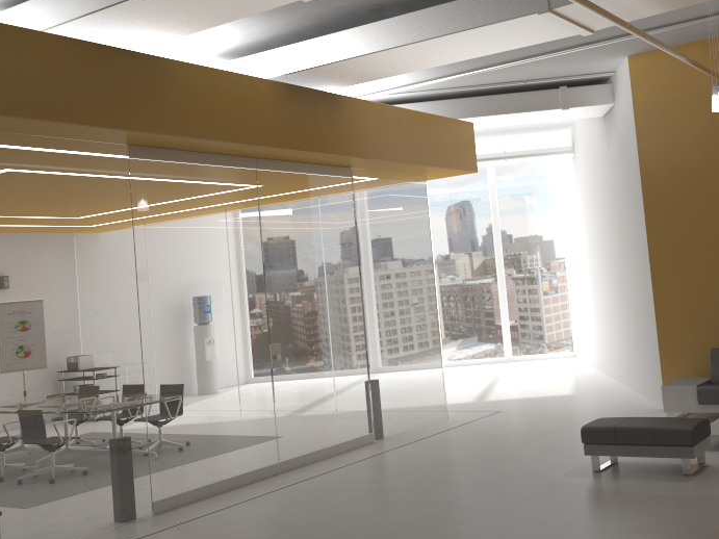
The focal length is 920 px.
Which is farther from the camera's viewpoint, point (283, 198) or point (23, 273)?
point (283, 198)

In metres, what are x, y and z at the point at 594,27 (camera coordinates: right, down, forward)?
(2.16, -2.22, 8.32)

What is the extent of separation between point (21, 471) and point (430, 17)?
16.9ft

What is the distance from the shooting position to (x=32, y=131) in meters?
7.37

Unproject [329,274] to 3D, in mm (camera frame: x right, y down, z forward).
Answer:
(-344, 51, 10580)

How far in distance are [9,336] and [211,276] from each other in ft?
7.44

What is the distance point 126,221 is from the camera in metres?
8.22

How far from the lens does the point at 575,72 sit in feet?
40.6

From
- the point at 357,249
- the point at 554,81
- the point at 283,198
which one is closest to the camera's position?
the point at 283,198

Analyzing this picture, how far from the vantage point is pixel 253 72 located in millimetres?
9555

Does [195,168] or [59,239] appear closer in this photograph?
[59,239]

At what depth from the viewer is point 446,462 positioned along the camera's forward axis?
9.40 metres

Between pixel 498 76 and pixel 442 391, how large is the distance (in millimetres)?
4290

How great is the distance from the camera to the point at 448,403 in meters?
14.0

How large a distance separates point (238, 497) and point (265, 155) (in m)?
3.43

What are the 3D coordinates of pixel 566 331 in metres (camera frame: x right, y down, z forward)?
(4.41, 1.31, 19.64)

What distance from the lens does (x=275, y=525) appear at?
7.45 metres

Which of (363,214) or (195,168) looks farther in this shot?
(363,214)

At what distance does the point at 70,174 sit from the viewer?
776 cm

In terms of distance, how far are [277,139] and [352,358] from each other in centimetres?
292

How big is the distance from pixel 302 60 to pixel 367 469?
4.16m

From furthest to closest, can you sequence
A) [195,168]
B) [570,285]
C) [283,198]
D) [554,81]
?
1. [570,285]
2. [554,81]
3. [283,198]
4. [195,168]

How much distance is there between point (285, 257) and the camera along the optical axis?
998 cm
